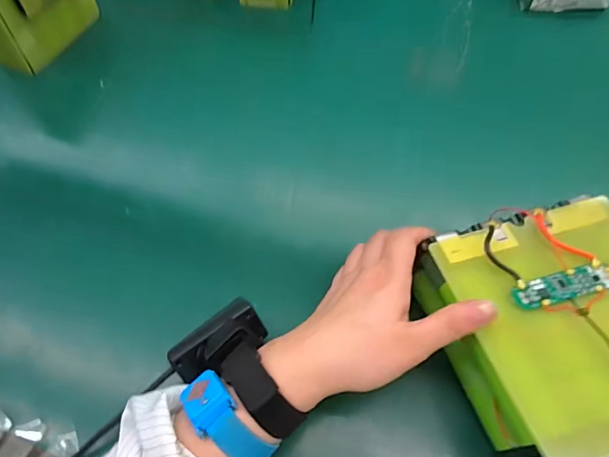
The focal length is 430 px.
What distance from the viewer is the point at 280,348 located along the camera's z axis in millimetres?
281

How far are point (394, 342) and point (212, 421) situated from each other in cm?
12.0

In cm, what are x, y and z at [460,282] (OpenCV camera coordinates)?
(10.1, 3.5, 30.7)

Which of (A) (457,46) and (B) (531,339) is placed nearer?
(B) (531,339)

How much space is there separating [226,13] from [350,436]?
21.31 inches

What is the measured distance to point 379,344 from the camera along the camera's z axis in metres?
0.277

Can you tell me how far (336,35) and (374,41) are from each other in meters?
0.050

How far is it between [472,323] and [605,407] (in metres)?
0.078

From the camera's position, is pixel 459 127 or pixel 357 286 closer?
pixel 357 286

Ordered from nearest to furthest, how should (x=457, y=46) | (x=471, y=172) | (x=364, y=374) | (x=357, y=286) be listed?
1. (x=364, y=374)
2. (x=357, y=286)
3. (x=471, y=172)
4. (x=457, y=46)

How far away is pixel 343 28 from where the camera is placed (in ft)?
1.808

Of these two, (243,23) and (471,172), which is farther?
(243,23)

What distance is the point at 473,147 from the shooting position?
18.84 inches

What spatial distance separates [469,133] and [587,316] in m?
0.242

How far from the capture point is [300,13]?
0.582 m

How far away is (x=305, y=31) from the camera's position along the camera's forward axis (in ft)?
1.835

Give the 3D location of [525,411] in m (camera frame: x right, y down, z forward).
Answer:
(0.121, 0.102, 0.267)

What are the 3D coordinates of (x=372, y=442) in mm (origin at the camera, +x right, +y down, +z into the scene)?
(44, 147, 314)

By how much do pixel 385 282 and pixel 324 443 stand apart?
12.1cm

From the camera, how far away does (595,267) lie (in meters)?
0.309

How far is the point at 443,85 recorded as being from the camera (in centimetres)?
50.3

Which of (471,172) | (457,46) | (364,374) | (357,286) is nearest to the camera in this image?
(364,374)

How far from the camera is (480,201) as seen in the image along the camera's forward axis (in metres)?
0.467
